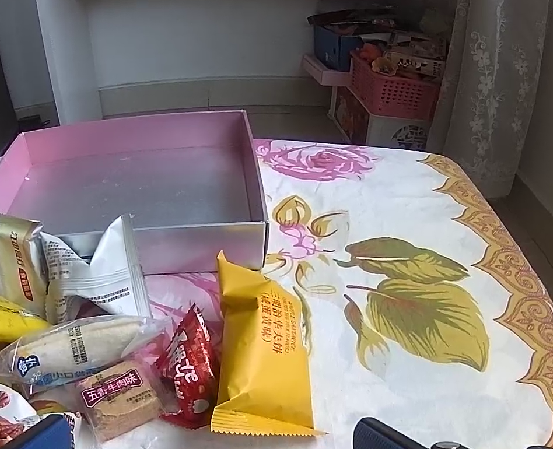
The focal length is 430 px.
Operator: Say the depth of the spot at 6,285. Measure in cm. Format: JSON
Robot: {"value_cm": 27.2}
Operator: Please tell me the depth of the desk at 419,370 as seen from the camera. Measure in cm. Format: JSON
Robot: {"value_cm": 27.7}
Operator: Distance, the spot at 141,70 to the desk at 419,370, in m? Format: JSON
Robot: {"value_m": 1.200}
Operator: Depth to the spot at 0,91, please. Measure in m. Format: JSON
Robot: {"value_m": 0.976}
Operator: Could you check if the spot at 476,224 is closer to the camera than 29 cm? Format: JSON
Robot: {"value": false}
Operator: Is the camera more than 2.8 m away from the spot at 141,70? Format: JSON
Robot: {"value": false}
